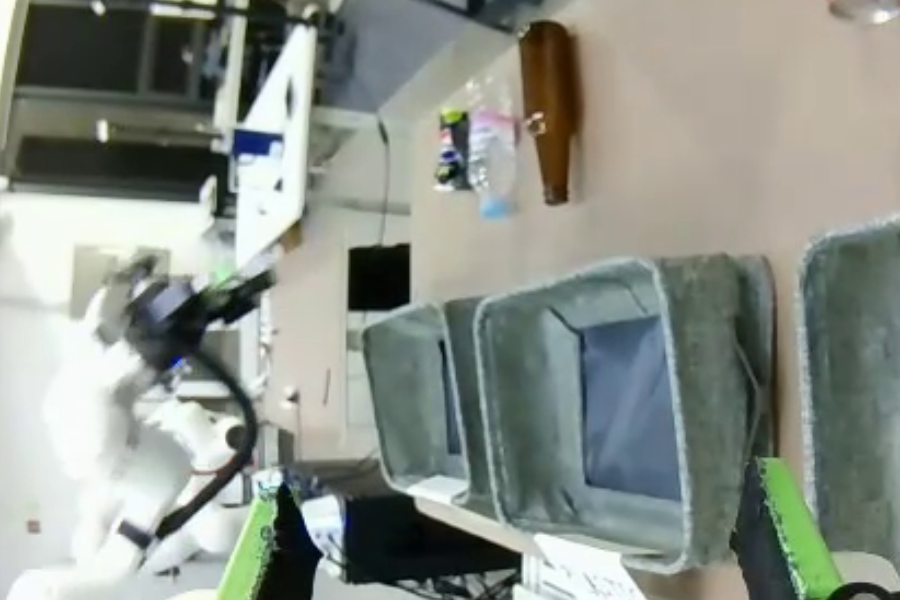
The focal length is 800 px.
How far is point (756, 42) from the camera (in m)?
0.563
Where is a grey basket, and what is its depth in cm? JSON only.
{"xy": [712, 301], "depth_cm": 52.3}
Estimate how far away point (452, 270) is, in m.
1.079
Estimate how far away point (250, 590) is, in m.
0.107
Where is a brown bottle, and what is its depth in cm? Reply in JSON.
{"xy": [548, 47], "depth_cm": 78.4}
